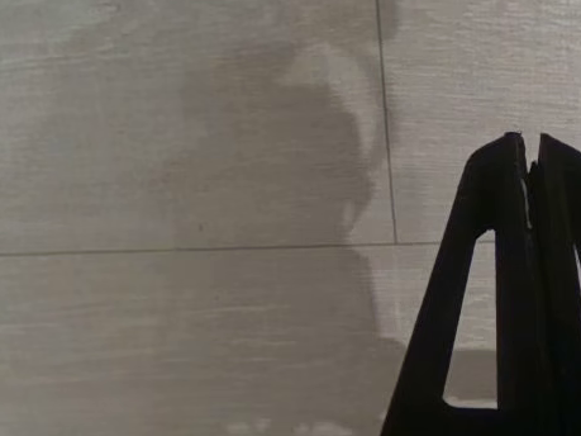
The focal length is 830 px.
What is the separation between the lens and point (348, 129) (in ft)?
1.472

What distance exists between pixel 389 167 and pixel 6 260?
0.776ft

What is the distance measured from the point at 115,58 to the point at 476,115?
0.194m

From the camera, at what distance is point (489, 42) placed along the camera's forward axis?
0.413 metres

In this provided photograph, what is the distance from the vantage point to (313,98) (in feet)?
1.462

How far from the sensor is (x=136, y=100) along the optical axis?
46.8 cm

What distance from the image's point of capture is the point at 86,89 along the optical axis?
0.471 m

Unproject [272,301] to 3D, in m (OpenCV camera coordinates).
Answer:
(-0.007, 0.048, 0.502)

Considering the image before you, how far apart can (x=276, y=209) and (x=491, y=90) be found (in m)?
0.139

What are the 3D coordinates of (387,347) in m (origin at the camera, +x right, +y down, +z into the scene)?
(0.061, 0.078, 0.501)

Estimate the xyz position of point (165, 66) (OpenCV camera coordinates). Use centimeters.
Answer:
(-6.3, -8.1, 45.6)

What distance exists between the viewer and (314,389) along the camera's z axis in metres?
0.522

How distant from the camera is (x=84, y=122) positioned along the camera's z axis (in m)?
0.480

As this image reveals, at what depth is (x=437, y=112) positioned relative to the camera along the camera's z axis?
1.424ft

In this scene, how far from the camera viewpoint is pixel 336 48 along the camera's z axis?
17.01 inches
